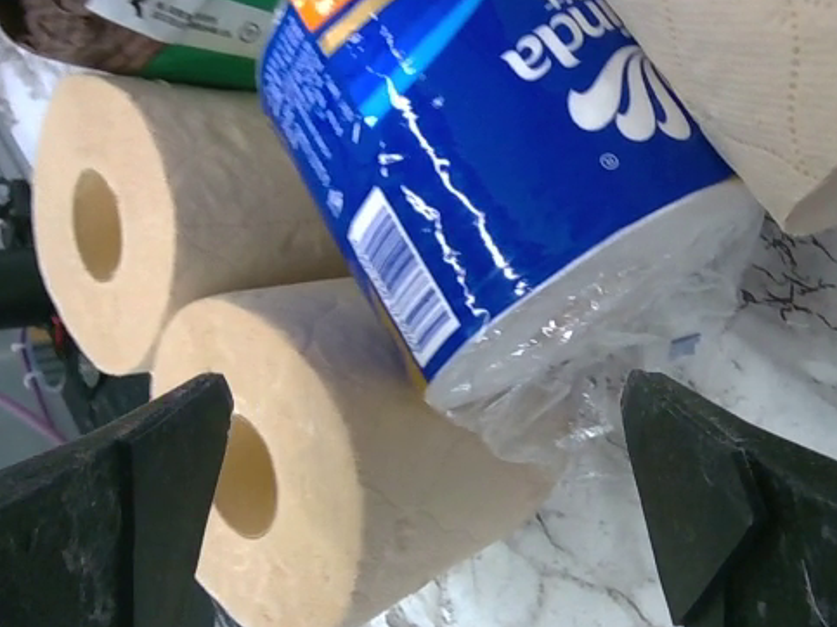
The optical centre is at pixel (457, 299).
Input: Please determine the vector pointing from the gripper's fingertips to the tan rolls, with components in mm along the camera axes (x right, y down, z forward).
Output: (-77, -52, 68)
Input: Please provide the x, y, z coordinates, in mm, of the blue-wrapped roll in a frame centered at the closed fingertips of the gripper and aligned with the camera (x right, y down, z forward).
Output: (14, -56, -3)
